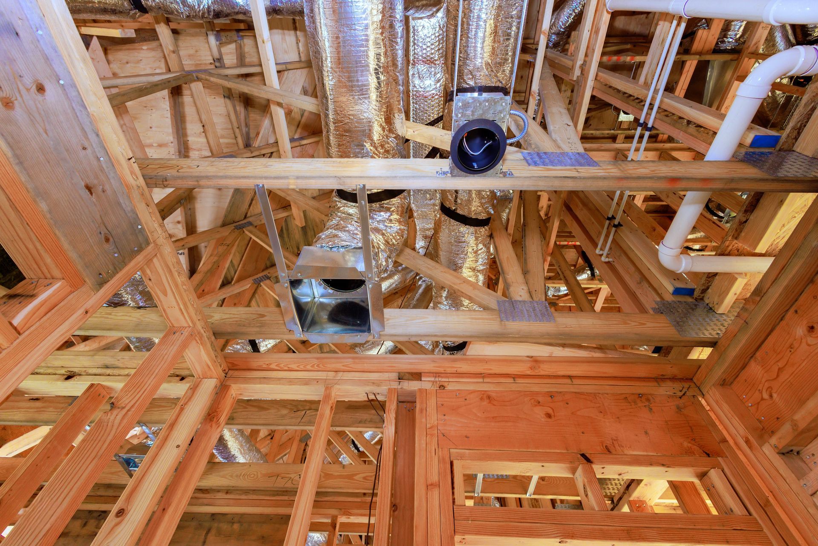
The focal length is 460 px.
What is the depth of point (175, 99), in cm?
276.5
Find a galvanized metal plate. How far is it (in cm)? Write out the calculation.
Position in the image: (696, 318)
Opposite edges: (654, 309), (732, 321)
Size in the image = √((732 − 654)² + (321 − 309)²) = 79 px
Physical size ≈ 27.7 cm
Distance from the camera = focal length × physical size ÷ size in the image = 460 × 27.7 ÷ 79 = 161.3 cm
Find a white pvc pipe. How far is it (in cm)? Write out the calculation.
Position in the image: (663, 84)
Opposite edges: (638, 160), (684, 19)
Size in the image = √((684 − 638)² + (160 − 19)²) = 148 px
Physical size ≈ 53.1 cm
Distance from the camera = focal length × physical size ÷ size in the image = 460 × 53.1 ÷ 148 = 165.0 cm
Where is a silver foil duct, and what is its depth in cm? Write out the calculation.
Position in the image: (426, 72)
Opposite edges: (421, 157), (439, 5)
Size in the image = √((439 − 421)² + (157 − 5)²) = 153 px
Physical size ≈ 70.7 cm
Distance from the camera = focal length × physical size ÷ size in the image = 460 × 70.7 ÷ 153 = 212.6 cm
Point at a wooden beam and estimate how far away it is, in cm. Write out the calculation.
Position in the image: (419, 326)
Opposite edges: (66, 336), (714, 340)
Size in the image = √((714 − 66)² + (340 − 336)²) = 648 px
Physical size ≈ 222.8 cm
Distance from the camera = focal length × physical size ÷ size in the image = 460 × 222.8 ÷ 648 = 158.2 cm
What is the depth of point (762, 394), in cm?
136.7
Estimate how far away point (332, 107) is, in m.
1.769
